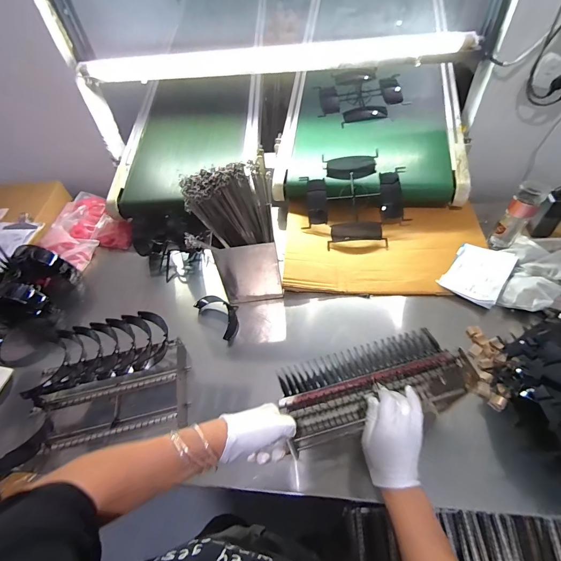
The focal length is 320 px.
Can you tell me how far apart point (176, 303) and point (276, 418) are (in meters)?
0.575

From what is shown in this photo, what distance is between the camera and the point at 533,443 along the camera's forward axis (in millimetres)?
584

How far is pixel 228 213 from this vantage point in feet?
2.527

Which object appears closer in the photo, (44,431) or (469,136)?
(44,431)

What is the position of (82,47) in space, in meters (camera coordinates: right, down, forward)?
(-0.656, -0.771, 1.066)

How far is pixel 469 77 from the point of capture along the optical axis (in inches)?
43.66

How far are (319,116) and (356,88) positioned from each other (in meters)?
0.185

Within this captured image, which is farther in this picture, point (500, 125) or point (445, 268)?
point (500, 125)

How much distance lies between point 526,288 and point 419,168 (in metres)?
0.457

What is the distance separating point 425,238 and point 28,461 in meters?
1.059

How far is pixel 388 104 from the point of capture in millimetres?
1181

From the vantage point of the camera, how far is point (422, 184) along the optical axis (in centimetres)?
98.4

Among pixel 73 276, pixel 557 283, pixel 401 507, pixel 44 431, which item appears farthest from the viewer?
pixel 73 276

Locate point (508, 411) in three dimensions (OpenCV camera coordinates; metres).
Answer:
(0.457, 0.263, 0.644)

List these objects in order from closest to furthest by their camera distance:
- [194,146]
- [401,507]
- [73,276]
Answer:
1. [401,507]
2. [73,276]
3. [194,146]

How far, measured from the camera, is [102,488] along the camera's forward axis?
0.357m

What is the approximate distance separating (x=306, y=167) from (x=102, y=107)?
0.796m

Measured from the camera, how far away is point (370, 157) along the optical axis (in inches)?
40.46

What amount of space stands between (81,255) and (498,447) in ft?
4.000

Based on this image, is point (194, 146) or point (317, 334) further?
point (194, 146)

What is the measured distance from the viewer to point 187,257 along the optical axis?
105.1cm

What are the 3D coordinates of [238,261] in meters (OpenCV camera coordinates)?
(-0.119, -0.054, 0.910)

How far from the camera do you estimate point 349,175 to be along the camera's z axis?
3.308 feet
